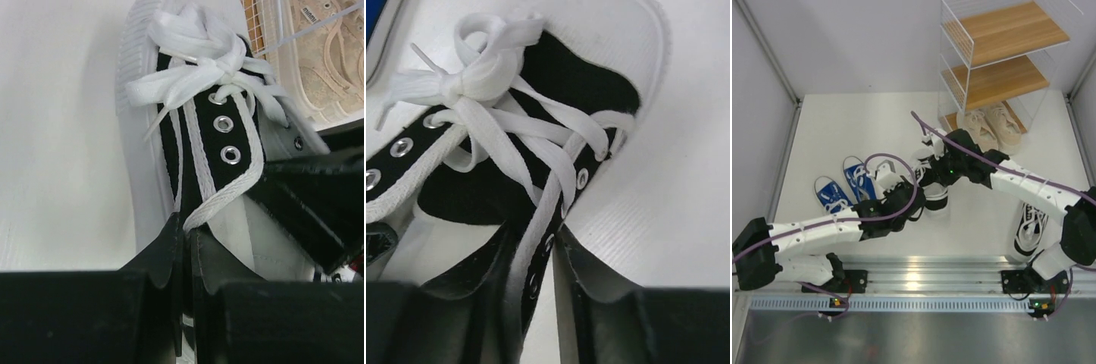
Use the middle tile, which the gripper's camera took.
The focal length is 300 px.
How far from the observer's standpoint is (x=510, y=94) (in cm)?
12.1

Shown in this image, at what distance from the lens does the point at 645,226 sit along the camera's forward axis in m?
0.274

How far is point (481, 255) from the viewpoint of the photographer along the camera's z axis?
9.4 cm

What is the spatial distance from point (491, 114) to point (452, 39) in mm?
203

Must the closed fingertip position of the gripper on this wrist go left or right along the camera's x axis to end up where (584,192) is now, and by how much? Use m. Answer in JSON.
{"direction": "right", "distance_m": 0.040}

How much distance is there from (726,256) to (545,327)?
18.2 centimetres

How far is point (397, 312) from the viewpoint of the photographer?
3.1cm

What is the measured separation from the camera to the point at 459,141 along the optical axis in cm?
10.7

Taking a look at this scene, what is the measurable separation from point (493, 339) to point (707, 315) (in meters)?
0.043

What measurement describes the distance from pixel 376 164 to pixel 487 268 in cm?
5.8

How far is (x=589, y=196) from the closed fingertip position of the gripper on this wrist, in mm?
133

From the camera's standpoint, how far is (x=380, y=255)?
0.411ft

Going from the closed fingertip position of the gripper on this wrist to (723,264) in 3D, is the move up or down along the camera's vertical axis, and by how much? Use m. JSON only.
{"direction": "down", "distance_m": 0.054}

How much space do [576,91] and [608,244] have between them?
0.176 metres

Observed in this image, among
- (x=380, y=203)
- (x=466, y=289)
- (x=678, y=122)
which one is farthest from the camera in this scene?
(x=678, y=122)

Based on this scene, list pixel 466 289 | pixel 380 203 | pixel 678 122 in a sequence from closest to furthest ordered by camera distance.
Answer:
pixel 466 289 → pixel 380 203 → pixel 678 122

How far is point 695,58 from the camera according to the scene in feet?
0.841

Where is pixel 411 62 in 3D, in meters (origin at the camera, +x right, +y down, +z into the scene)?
(-0.127, -0.111, 0.272)

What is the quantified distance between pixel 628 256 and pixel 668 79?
0.163 m

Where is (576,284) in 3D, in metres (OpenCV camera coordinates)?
(0.007, 0.024, 0.070)

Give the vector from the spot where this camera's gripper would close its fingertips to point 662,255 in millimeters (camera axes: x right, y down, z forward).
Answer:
(113, 47, 127)

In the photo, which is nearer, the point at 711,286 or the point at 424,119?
the point at 424,119

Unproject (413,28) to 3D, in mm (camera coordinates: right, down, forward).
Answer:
(-124, -141, 269)

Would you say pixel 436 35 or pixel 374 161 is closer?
pixel 374 161

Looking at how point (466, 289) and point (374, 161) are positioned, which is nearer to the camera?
point (466, 289)

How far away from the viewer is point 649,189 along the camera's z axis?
27.0cm

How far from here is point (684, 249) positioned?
27.3 cm
